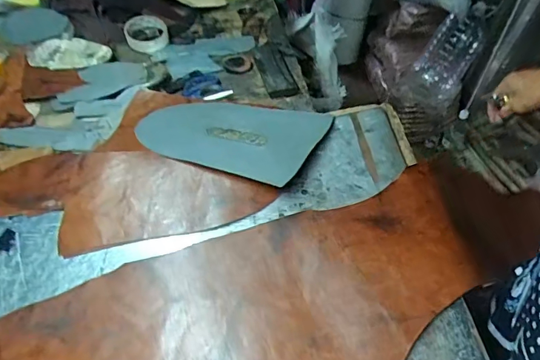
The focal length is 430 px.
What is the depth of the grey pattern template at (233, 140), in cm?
66.2
